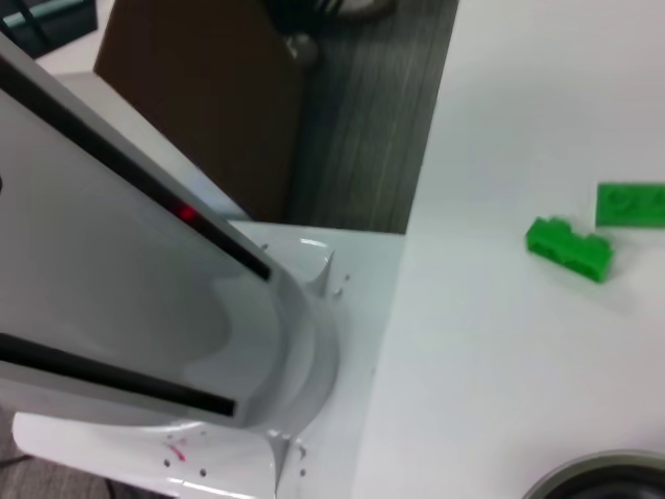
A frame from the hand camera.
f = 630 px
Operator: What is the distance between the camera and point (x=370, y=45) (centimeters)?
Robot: Approximately 133.5 centimeters.
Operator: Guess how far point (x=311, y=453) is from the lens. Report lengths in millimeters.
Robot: Approximately 841 millimeters.
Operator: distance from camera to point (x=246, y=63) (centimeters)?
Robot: Approximately 111.6 centimeters.
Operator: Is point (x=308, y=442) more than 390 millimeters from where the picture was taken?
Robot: Yes.
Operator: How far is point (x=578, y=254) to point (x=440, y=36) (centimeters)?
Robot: Approximately 110.8 centimeters.
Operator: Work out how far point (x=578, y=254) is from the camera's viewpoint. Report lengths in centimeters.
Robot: Approximately 24.5 centimeters.
